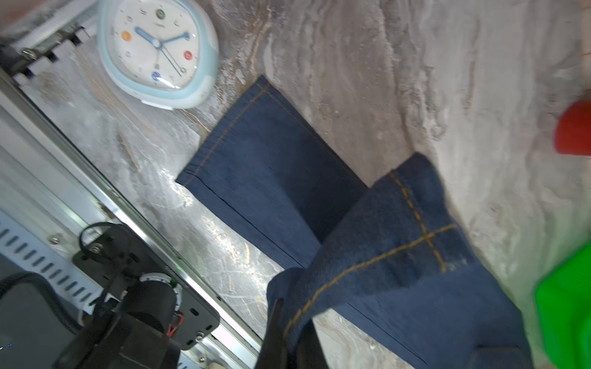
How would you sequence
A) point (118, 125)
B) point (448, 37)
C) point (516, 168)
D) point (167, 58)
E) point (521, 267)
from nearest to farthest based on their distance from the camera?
point (167, 58), point (118, 125), point (448, 37), point (516, 168), point (521, 267)

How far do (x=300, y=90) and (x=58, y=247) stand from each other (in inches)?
13.57

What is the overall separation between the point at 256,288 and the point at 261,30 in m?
0.329

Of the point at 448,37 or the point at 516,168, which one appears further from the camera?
the point at 516,168

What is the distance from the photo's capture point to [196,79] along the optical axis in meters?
0.208

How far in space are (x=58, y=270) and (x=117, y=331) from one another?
0.168 meters

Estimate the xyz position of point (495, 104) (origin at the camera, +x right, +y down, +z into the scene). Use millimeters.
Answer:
(335, -131, 336)

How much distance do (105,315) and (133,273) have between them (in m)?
0.113

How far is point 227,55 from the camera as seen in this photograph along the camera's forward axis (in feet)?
0.785

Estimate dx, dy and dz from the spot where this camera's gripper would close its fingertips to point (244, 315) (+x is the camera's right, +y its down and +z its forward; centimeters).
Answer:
(-7.0, 13.7, 23.7)

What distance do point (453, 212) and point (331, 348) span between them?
0.325 meters

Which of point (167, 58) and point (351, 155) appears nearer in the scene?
point (167, 58)

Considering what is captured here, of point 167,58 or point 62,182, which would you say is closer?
point 167,58

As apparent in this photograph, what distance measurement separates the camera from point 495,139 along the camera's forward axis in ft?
1.157

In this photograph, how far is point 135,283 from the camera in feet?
0.910

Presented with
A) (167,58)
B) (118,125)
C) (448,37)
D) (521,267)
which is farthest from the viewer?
(521,267)

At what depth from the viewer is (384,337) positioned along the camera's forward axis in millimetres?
410

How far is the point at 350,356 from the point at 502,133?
47.0 cm

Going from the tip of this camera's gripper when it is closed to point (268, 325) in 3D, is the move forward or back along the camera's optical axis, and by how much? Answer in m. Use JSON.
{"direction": "back", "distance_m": 0.017}

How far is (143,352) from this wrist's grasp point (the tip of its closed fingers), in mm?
159

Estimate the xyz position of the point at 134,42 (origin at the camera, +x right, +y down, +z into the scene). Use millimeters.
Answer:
(-147, -132, 196)

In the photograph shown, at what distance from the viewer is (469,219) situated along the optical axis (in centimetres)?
38.5

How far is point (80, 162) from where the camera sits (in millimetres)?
234

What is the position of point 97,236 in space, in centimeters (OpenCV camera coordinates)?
(-23.7, 5.3, 25.4)

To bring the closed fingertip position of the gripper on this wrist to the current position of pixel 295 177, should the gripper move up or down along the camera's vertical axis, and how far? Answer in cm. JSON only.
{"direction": "up", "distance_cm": 6.8}

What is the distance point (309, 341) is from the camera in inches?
2.65

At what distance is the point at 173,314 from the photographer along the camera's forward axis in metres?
0.209
